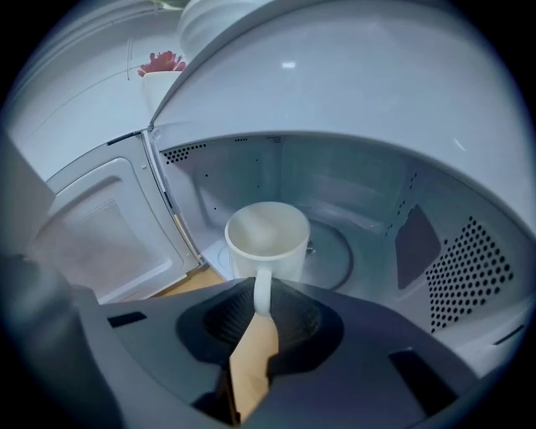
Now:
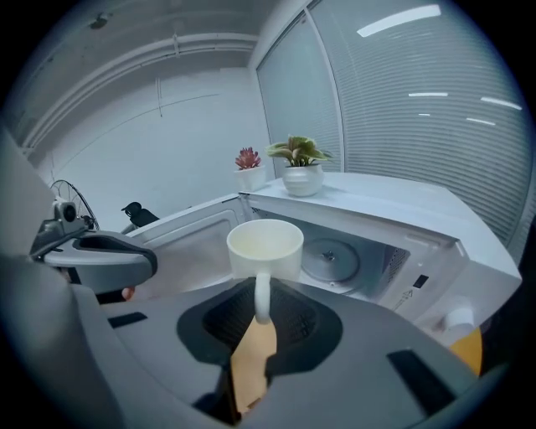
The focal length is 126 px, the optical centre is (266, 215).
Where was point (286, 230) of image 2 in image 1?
moved
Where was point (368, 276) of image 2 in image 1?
[367, 284]
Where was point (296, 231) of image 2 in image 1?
moved
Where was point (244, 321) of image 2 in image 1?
on the gripper
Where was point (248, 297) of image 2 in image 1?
on the gripper
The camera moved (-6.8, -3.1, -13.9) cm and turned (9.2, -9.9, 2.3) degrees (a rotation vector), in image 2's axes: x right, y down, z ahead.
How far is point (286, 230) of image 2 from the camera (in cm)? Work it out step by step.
Match in image 1: it moved, so can't triangulate
Estimated depth ≈ 14.2 cm
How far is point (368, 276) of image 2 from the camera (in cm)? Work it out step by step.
Match in image 1: (367, 284)
Lens distortion: too large to triangulate
Estimated depth ≈ 24.1 cm
